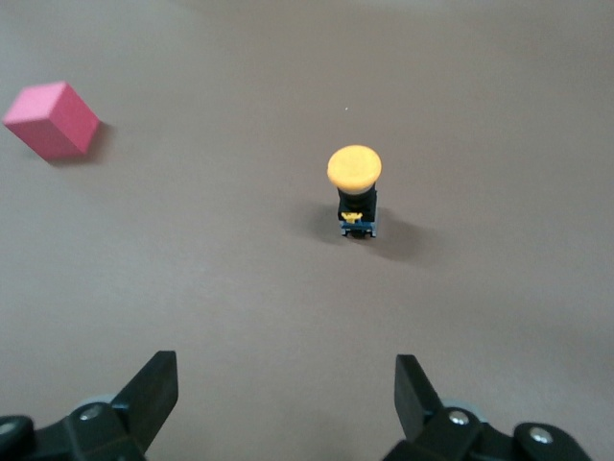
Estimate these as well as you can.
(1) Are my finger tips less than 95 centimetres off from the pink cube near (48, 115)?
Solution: yes
